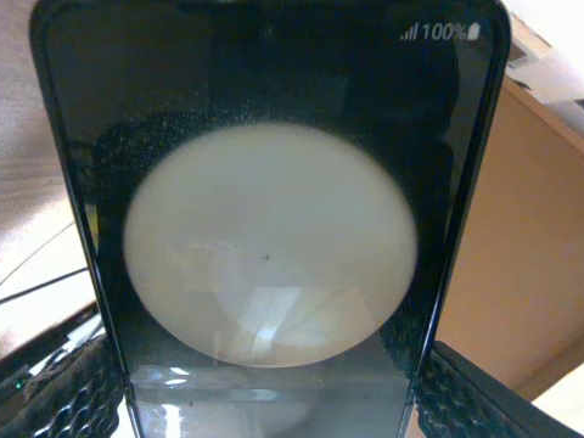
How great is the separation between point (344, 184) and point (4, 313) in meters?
0.419

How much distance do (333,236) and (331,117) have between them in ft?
0.072

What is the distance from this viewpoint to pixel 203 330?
0.282 ft

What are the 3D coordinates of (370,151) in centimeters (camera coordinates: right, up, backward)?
(1.3, 1.2, -6.9)

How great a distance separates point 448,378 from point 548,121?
872 mm

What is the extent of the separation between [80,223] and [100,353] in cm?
2.9

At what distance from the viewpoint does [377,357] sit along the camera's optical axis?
90mm

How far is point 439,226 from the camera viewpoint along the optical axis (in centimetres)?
7.6

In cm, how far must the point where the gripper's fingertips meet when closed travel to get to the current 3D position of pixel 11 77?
18.2

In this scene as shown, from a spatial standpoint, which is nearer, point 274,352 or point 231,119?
point 231,119

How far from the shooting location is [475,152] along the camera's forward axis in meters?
0.069

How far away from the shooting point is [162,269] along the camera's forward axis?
78 mm

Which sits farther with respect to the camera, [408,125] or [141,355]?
[141,355]

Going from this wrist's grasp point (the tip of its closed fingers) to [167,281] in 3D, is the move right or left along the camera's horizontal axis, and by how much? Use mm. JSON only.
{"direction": "left", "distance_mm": 21}

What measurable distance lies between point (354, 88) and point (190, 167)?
31 mm

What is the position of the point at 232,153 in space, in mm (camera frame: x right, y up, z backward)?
(-10, 11, -68)

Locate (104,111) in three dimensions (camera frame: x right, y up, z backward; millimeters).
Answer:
(-31, 18, -65)

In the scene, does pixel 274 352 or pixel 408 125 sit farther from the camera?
pixel 274 352

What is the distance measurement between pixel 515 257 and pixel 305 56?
912 mm

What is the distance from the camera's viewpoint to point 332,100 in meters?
0.066

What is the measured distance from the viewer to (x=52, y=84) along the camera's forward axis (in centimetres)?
6.2

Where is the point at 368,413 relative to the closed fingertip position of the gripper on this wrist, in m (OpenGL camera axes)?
(0.024, -0.015, -0.004)

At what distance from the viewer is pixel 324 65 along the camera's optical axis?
0.207 feet

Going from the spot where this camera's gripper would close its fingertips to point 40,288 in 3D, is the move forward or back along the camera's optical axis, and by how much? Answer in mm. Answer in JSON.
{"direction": "forward", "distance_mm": 302}

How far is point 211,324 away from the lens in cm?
8.5
